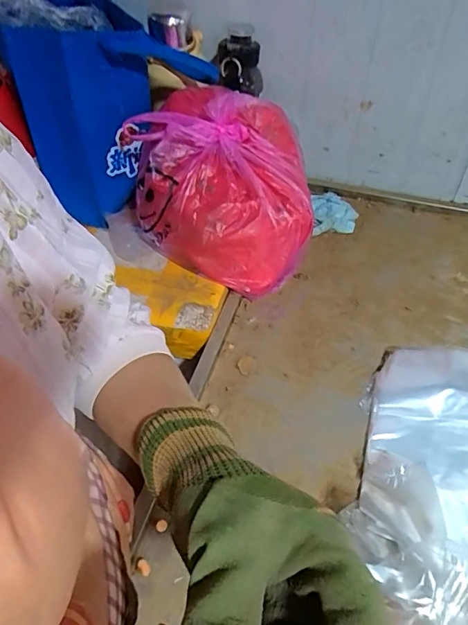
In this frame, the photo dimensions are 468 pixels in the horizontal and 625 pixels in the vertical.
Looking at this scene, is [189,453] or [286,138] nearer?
[189,453]

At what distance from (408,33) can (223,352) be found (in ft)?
1.78

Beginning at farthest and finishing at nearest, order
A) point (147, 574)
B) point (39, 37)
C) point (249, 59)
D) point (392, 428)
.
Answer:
point (249, 59) → point (39, 37) → point (392, 428) → point (147, 574)

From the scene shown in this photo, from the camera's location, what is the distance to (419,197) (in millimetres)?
851

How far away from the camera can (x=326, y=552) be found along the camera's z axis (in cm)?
19.6

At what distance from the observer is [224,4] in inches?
28.38

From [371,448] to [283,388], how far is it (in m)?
0.13

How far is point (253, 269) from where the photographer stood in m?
0.68

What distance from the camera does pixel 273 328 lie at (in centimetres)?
67.3

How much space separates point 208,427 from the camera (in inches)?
11.12

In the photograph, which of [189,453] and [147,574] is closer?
[189,453]

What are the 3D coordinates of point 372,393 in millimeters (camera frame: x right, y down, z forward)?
(181, 106, 596)

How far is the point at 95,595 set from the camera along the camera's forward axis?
1.059 feet

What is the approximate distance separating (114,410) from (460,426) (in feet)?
1.31

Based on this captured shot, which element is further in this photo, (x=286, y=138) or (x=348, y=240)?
(x=348, y=240)

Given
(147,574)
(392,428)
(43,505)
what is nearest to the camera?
(43,505)

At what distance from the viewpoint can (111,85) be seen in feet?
2.15

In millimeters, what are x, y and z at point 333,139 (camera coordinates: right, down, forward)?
(178, -309, 820)

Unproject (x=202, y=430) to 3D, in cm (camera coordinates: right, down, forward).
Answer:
(-1.9, 7.2, 27.9)

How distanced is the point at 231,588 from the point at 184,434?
104 millimetres

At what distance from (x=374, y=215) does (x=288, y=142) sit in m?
0.25

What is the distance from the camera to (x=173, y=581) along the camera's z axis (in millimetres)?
451

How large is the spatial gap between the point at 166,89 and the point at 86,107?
0.14m
